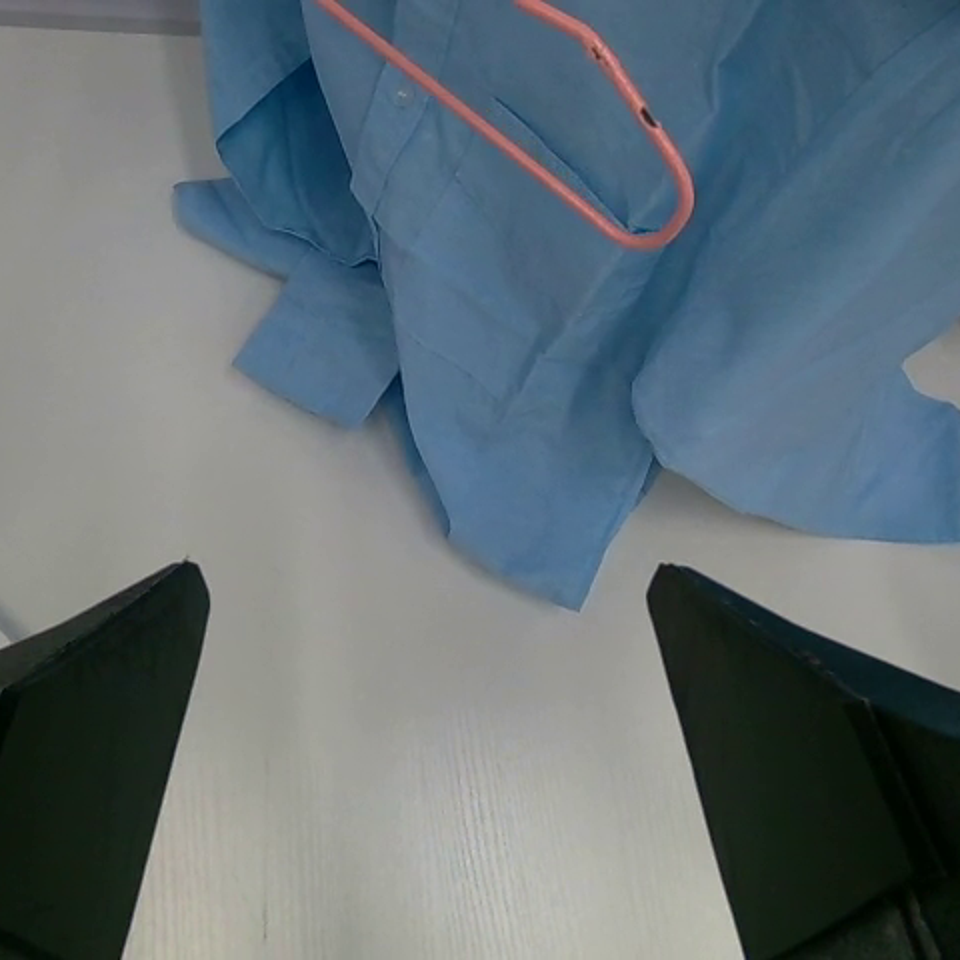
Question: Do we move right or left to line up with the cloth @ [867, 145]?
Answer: right

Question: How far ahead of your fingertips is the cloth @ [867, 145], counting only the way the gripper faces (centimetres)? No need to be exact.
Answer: 19

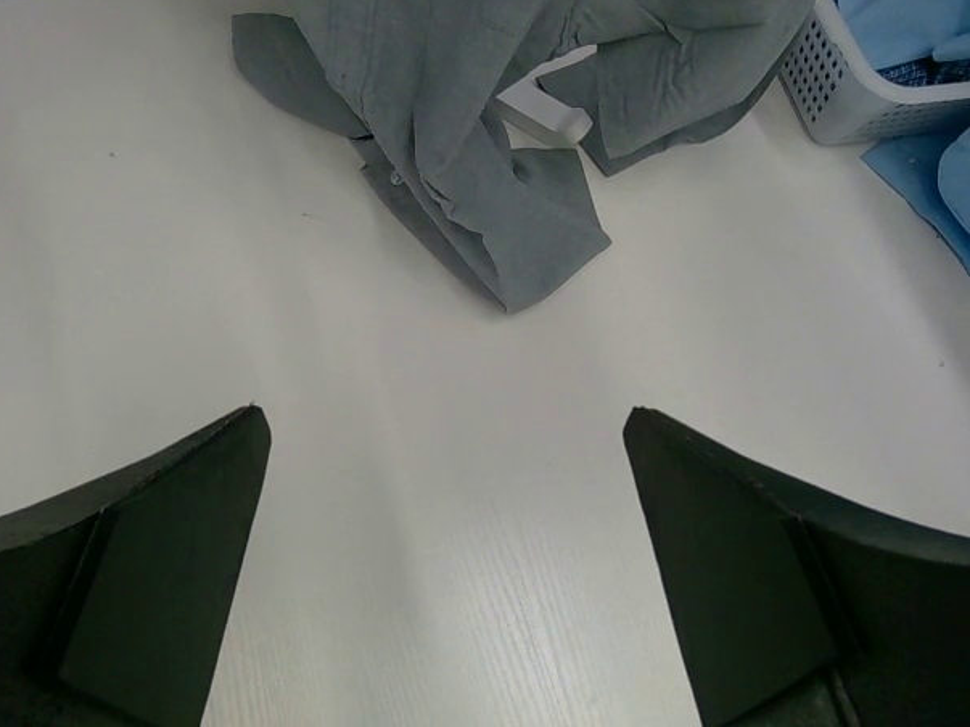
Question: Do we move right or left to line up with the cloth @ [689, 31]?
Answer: right

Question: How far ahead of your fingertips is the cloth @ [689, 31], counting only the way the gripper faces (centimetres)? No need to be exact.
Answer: 27

